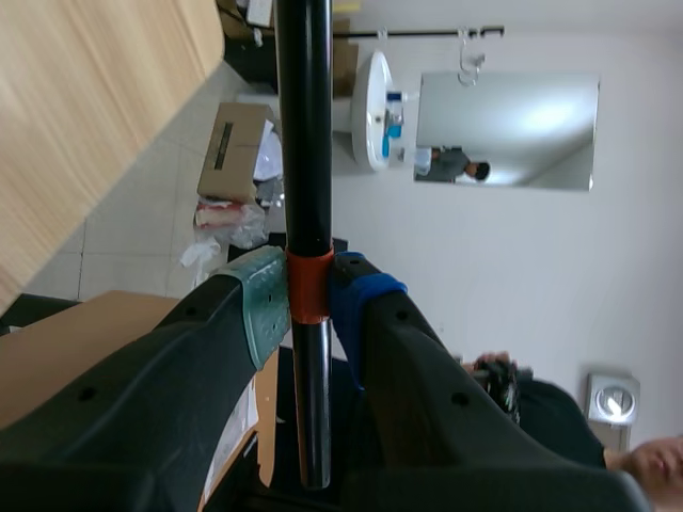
* **distance from camera to the spot at <545, 363>:** 213 centimetres
* **the spot at <652, 403> to the spot at <545, 363> dist:** 51 centimetres
* **the spot at <652, 403> range from camera:** 201 centimetres
* **the spot at <564, 86> distance from lens:** 212 centimetres
* **greater camera distance (the spot at <664, 48>, the spot at <134, 230>):** the spot at <664, 48>
* **range to the spot at <458, 219>:** 224 centimetres
* **the spot at <553, 49> depth:** 214 centimetres
